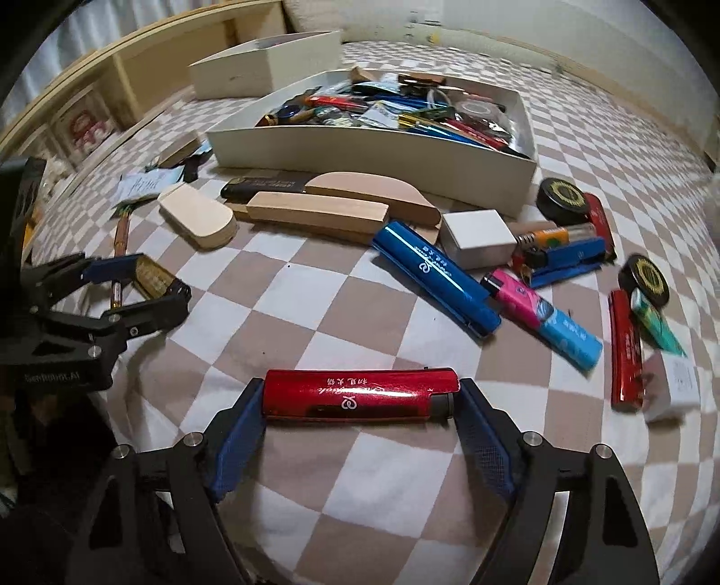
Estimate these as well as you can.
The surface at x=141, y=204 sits 22.4 centimetres from the camera.
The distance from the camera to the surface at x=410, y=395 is 10.4 centimetres.
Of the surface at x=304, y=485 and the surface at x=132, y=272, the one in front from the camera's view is the surface at x=304, y=485.
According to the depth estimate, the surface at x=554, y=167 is 21.4 centimetres from the camera.
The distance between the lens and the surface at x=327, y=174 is 17.7 centimetres.
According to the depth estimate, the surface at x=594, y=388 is 10.3 centimetres from the camera.
